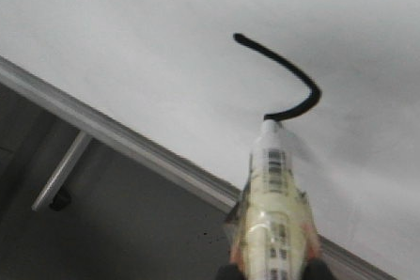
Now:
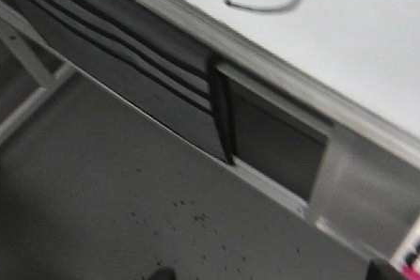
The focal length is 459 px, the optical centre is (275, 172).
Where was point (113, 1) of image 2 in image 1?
hidden
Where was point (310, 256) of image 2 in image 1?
hidden
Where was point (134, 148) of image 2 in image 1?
hidden
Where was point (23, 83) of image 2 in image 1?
hidden
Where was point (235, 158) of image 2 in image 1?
hidden
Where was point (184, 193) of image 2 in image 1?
hidden
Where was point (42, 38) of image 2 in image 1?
hidden
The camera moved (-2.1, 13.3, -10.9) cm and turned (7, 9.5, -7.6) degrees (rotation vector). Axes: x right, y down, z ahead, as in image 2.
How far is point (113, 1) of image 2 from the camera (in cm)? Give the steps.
In image 1: hidden, so can't triangulate
Depth: about 46.1 cm
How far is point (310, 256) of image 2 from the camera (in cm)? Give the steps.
In image 1: hidden, so can't triangulate
Depth: about 108.6 cm
